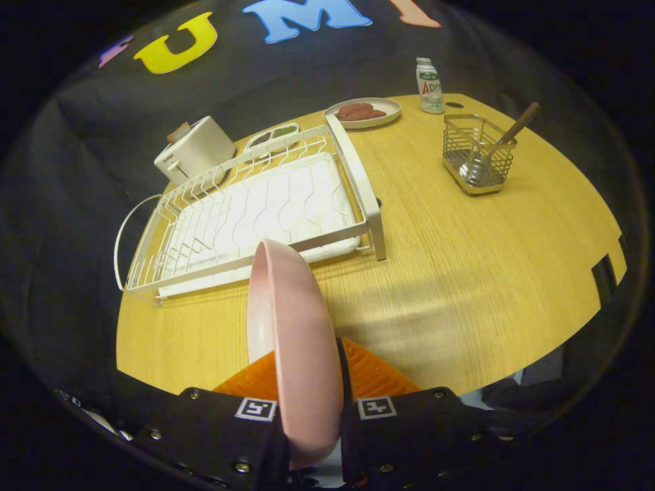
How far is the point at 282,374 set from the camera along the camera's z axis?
0.217 feet

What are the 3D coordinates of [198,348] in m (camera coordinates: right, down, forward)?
(-0.165, 0.151, 0.222)

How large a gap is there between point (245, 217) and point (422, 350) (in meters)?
0.325

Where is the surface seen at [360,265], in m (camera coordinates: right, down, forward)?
(0.035, 0.024, 0.235)

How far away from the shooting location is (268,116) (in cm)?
60.7

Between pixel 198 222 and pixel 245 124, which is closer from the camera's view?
pixel 198 222

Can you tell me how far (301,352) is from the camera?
0.251ft

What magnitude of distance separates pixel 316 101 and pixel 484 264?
717 mm

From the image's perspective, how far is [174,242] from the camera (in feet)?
1.223

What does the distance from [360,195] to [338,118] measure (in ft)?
1.467

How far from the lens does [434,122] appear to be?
0.396m

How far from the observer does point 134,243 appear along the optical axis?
684mm

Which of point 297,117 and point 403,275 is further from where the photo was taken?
point 297,117

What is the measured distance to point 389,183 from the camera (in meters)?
0.304

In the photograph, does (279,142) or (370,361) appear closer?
(370,361)

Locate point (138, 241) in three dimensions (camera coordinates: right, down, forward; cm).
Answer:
(-81.0, -3.0, 70.6)

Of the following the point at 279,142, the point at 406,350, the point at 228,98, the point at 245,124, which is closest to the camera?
the point at 406,350

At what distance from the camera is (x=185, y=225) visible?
1.297ft

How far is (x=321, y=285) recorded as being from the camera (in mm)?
235

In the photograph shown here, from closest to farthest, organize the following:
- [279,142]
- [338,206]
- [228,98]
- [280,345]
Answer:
[280,345], [338,206], [279,142], [228,98]

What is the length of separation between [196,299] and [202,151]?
0.350 m

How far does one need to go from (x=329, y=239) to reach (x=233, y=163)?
0.915 ft

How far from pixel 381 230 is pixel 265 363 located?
0.469ft
